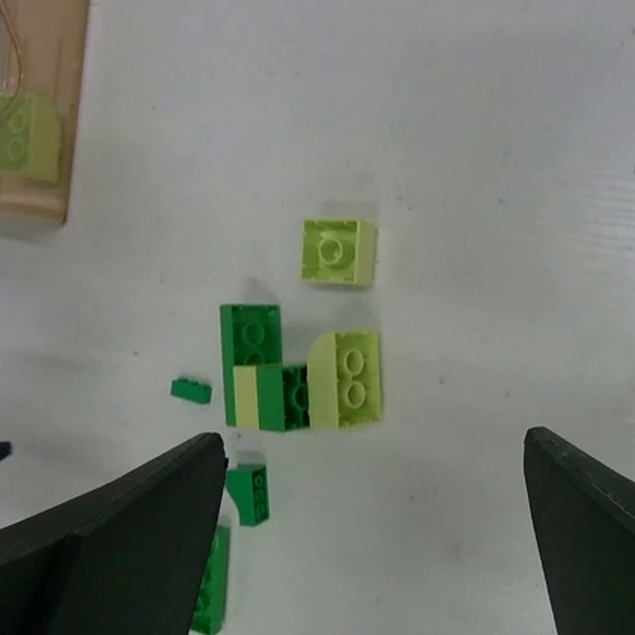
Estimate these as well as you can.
Along where the gripper points, the separation between its tips and the dark green lego at 246,482 is 3.1 inches.
I need to move sideways to line up with the dark green lego at 246,482, and the move is 3.0 inches to the left.
